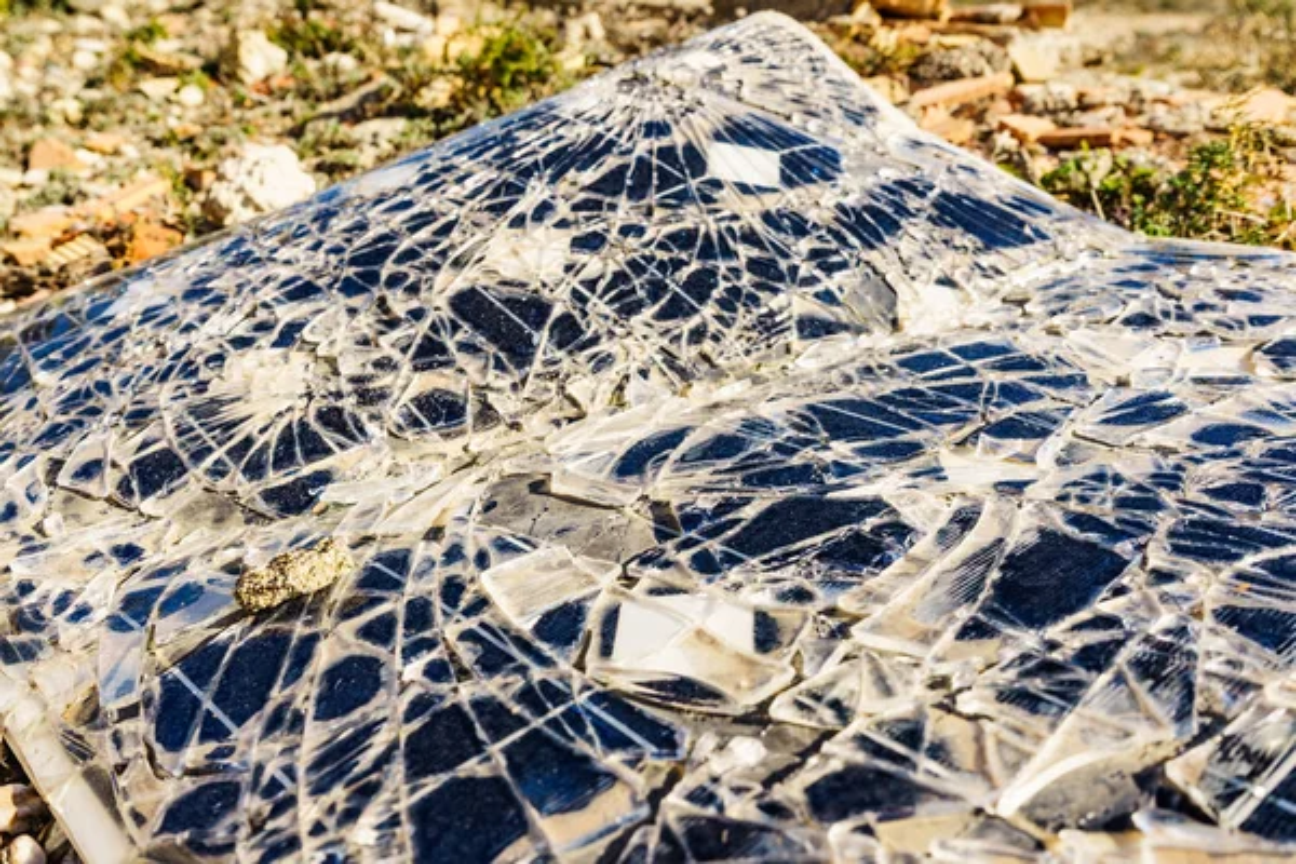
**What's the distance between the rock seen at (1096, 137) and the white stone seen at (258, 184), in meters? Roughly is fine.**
~1.1 m

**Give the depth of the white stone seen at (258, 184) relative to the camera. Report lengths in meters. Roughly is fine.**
~2.2 m

